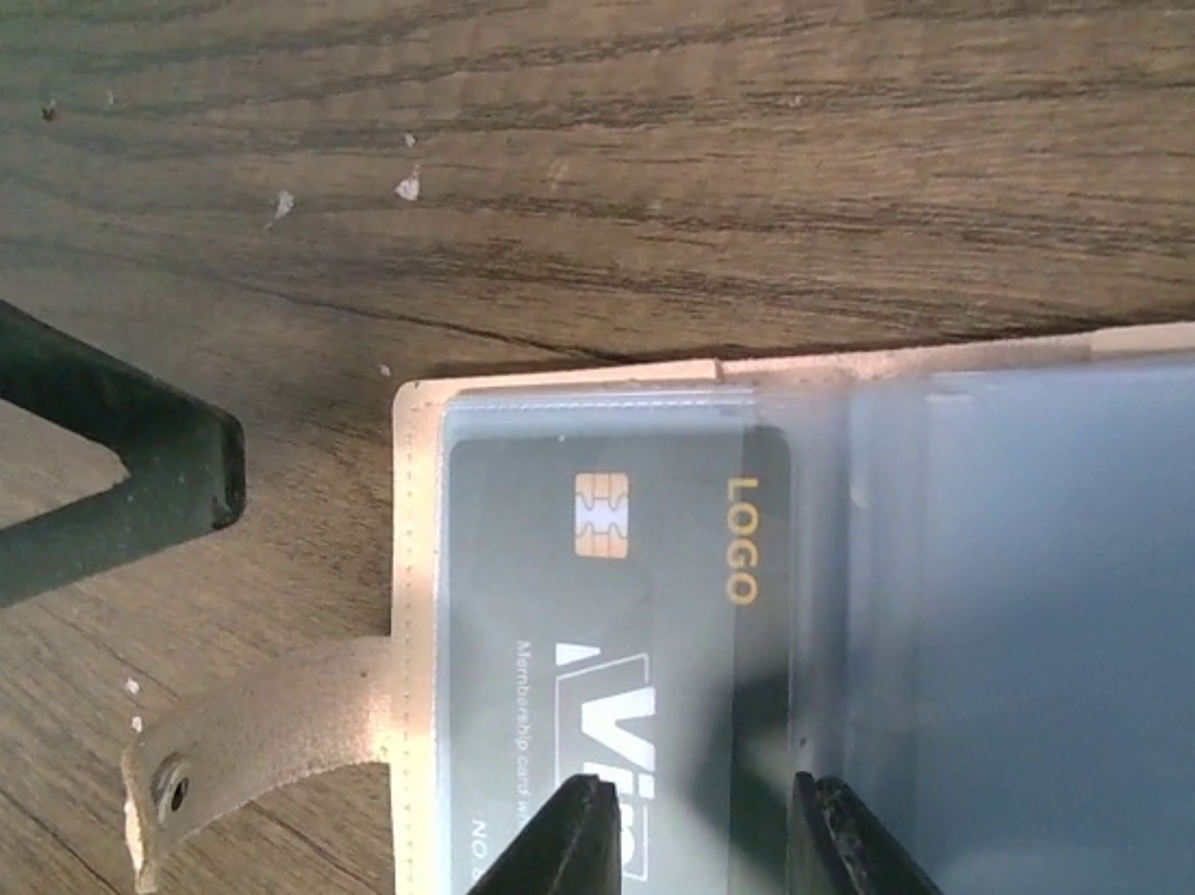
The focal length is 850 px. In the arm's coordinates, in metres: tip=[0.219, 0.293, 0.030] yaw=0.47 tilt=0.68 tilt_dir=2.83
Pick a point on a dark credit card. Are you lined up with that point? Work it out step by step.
Dark credit card: pixel (598, 652)
Where the gripper would land if it went straight down: (737, 807)
Error right in the image ~ -0.020 m
Error up in the image ~ 0.017 m
Image right, in the arm's axes = (cos(yaw), sin(yaw)) = (cos(0.47), sin(0.47)) = (0.892, 0.453)
Image up, in the arm's axes = (-sin(yaw), cos(yaw)) = (-0.453, 0.892)
Move = error right * image right + error up * image up = -0.020 * (0.892, 0.453) + 0.017 * (-0.453, 0.892) = (-0.026, 0.006) m
New position = tip + move = (0.219, 0.293) + (-0.026, 0.006) = (0.193, 0.299) m
Length of the move = sqrt((-0.026)**2 + 0.006**2) = 0.027 m
Lined up (within 0.02 m)? 0.027 >= 0.02, so no
